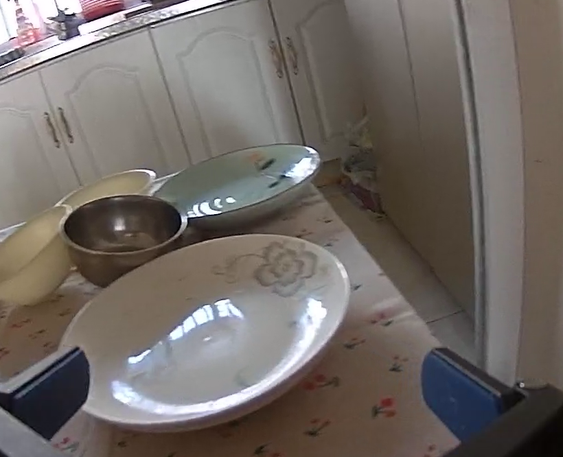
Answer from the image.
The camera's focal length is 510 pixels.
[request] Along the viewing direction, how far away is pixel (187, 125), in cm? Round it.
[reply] The depth is 157cm.
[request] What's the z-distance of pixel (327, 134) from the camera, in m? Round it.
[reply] It's roughly 1.67m from the lens.
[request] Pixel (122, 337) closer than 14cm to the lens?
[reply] Nope.
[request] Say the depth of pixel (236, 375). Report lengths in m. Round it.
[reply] Pixel (236, 375) sits about 0.25m away.
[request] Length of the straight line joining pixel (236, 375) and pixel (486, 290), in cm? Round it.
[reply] Roughly 35cm.
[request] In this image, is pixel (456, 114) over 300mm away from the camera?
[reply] Yep.
